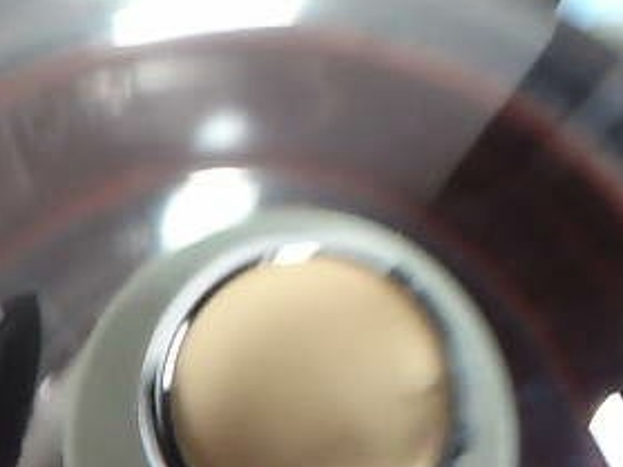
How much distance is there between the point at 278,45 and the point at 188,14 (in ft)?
0.070

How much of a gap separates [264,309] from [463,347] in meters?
0.028

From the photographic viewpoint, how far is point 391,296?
14.0 cm

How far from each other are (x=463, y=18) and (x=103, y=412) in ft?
0.416

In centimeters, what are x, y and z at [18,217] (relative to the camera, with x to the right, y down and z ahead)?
(-6.4, -0.4, 22.6)

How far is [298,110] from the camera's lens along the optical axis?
23.4cm

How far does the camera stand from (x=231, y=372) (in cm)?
13.6

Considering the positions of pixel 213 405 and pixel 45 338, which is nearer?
pixel 213 405

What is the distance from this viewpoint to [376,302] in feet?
0.458

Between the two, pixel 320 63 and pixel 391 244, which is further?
pixel 320 63

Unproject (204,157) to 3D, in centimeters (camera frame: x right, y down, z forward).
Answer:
(-2.5, -1.8, 23.6)

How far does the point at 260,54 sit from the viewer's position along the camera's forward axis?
0.748 feet

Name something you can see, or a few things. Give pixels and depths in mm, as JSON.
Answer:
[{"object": "knob", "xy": [302, 439], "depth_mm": 133}]

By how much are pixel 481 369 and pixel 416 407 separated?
15 mm

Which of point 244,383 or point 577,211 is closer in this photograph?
point 244,383

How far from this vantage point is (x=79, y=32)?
22.1 cm

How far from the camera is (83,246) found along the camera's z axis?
23.0 centimetres

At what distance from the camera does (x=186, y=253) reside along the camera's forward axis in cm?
15.1
